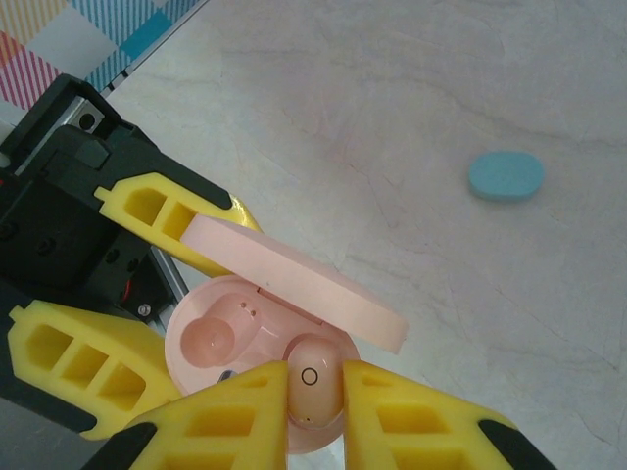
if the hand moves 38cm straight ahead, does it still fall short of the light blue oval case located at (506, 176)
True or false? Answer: False.
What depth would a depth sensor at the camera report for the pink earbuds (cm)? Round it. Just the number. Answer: 9
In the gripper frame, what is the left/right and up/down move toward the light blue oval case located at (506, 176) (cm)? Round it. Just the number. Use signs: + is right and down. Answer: +17, +3
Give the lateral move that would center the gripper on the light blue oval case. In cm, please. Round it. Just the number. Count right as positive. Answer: +17
